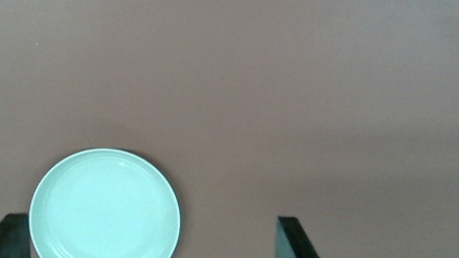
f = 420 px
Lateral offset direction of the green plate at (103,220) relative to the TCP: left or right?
left

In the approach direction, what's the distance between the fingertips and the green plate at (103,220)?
0.386 m

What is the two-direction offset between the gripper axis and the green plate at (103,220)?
left: 0.094 m, then down: 0.186 m

